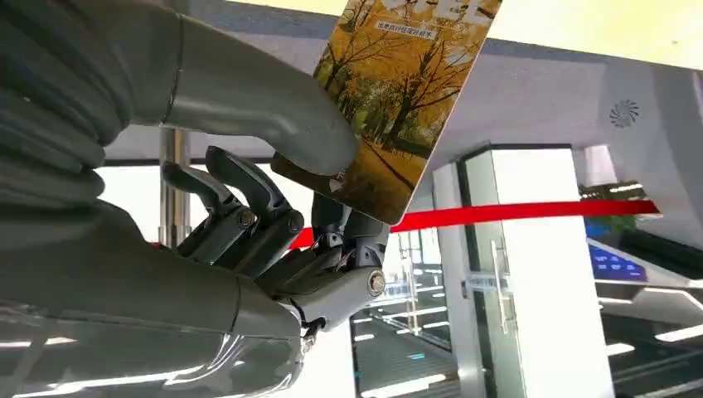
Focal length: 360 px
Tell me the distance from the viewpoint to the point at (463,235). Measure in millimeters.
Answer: About 3529 millimeters from the camera.
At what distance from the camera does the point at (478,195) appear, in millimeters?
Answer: About 3298 millimeters.
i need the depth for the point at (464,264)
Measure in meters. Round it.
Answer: Depth: 3.53 meters.
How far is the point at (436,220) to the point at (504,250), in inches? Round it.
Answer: ~92 inches
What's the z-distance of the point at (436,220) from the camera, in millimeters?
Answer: Looks like 928 millimeters.
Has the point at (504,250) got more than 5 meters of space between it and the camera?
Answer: No.
